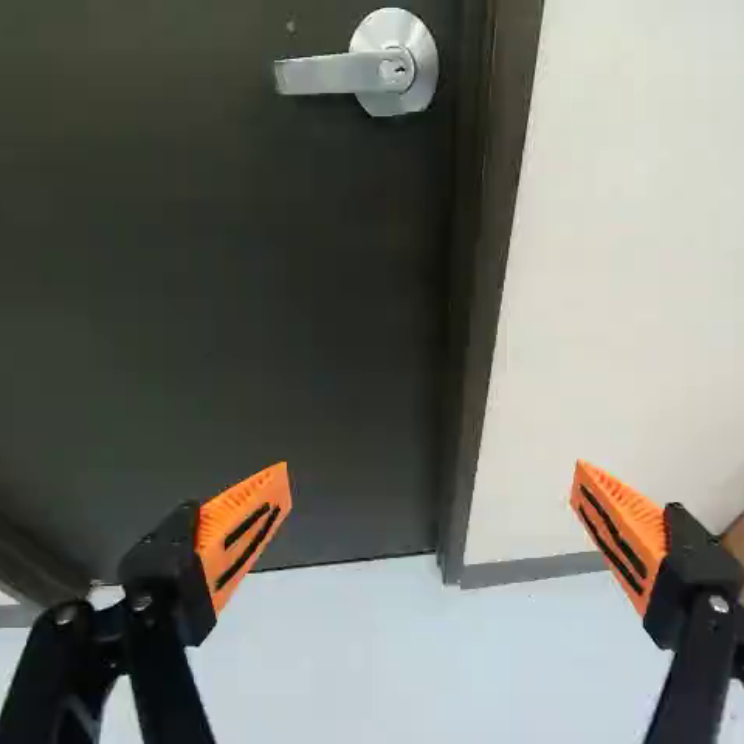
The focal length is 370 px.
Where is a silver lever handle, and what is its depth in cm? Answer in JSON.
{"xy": [341, 73], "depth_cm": 30.1}
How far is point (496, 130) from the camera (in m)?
0.317
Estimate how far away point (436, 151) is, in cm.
39.6
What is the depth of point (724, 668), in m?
0.087
